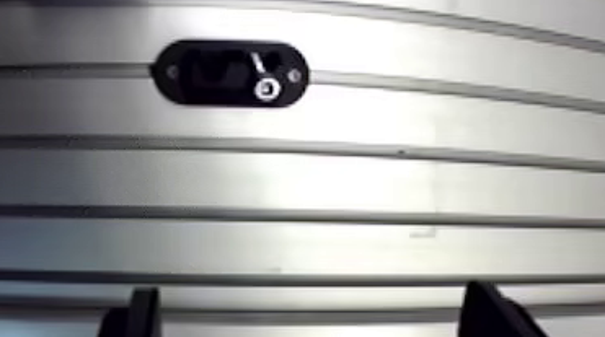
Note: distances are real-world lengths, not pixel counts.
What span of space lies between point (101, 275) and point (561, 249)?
1.242ft

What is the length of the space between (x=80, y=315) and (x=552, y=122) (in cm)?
39.7

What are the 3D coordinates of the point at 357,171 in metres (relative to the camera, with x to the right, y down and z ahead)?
(0.040, 0.002, 0.457)

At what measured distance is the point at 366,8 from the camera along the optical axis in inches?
17.36

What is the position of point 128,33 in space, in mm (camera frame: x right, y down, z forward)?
(-116, -93, 406)

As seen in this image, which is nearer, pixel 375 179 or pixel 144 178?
pixel 144 178

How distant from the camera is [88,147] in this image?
41.8 cm

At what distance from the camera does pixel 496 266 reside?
19.49 inches

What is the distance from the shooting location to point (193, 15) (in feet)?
1.356

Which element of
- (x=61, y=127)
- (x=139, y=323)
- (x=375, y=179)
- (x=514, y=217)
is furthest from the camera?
(x=514, y=217)

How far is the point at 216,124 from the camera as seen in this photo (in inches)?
16.93

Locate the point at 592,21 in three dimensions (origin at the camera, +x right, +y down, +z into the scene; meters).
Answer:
(0.244, -0.124, 0.472)

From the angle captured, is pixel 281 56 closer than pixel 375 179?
Yes

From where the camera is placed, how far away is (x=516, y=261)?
1.636 feet

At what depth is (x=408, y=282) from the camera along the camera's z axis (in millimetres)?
483

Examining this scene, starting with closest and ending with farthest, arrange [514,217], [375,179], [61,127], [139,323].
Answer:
[139,323] < [61,127] < [375,179] < [514,217]

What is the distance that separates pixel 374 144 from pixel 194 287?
6.63 inches

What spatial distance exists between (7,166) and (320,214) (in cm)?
22.9

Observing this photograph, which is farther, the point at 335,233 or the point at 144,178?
the point at 335,233

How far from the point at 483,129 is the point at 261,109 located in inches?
6.78

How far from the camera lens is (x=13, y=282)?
422mm

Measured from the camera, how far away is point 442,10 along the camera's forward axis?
1.462ft

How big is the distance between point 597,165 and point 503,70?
0.129m
